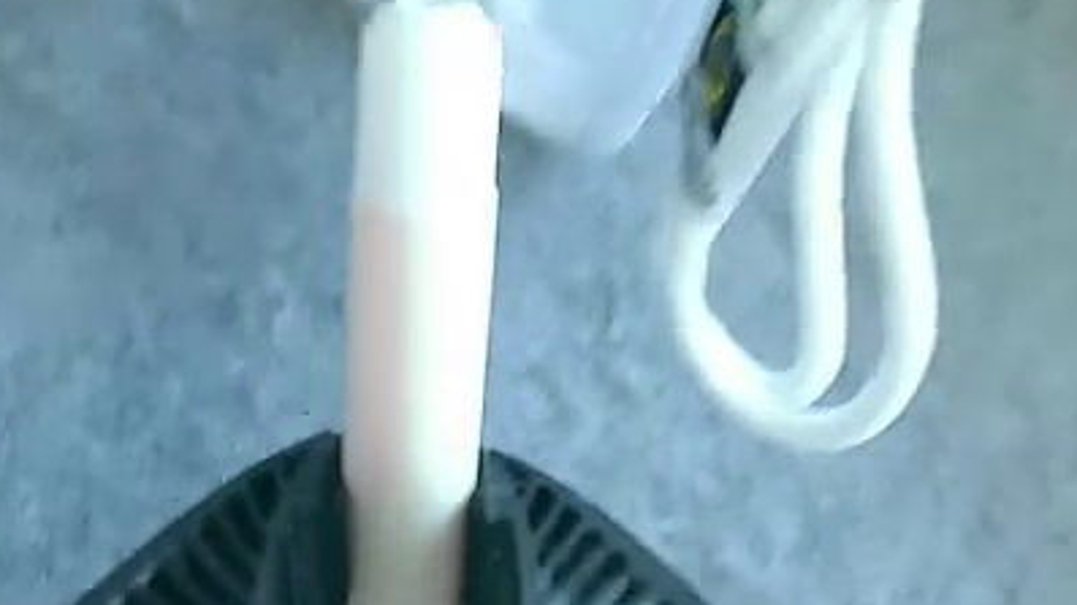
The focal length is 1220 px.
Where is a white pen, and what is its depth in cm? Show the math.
Pixel: (427, 215)
Opposite edges: (343, 439), (479, 449)
Size in pixels = sqrt((479 - 343)^2 + (449 - 439)^2) = 136 px
True size: about 1.3 cm
Depth = focal length * true size / size in pixels = 1220 * 1.3 / 136 = 11.7 cm
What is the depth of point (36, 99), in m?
0.241
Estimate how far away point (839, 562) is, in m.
0.263
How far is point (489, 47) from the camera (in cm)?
10.9
